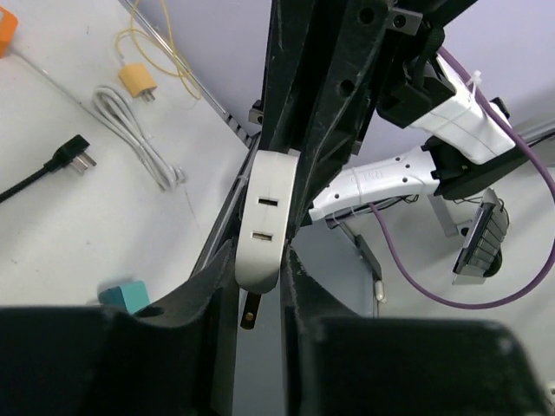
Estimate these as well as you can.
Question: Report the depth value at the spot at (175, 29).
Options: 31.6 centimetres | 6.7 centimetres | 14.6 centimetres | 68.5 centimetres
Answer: 68.5 centimetres

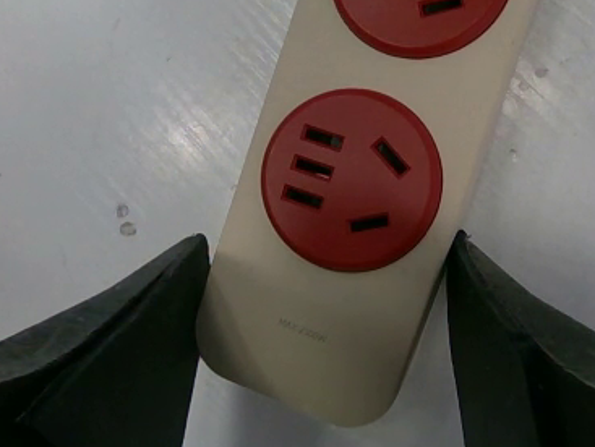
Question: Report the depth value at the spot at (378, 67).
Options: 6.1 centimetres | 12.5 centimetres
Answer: 12.5 centimetres

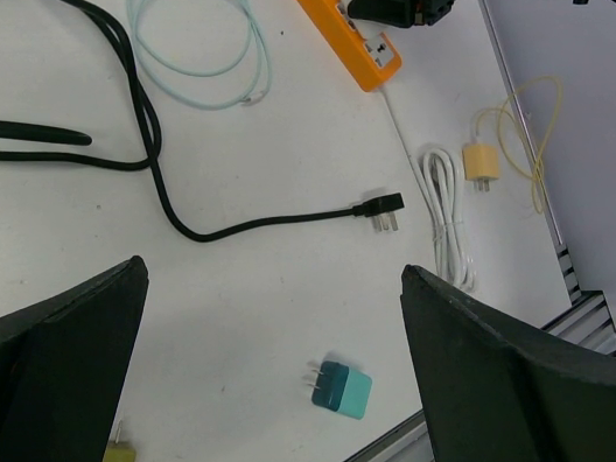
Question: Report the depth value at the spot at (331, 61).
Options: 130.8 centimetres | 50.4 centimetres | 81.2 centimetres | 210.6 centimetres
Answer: 50.4 centimetres

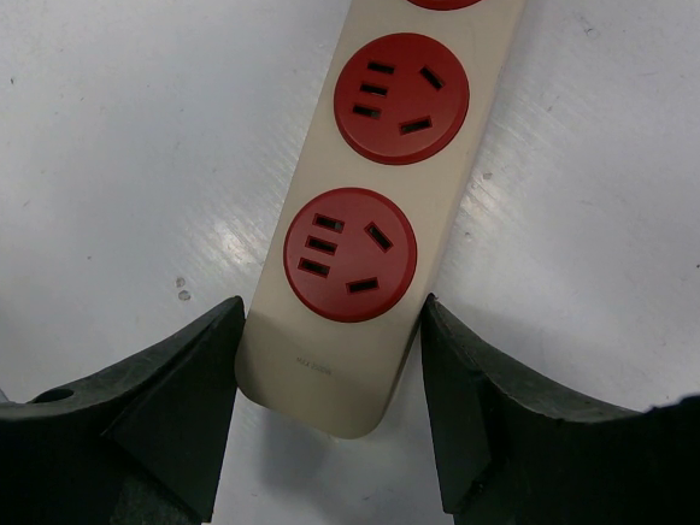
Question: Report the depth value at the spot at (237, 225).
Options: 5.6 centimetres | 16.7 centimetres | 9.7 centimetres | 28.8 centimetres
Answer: 16.7 centimetres

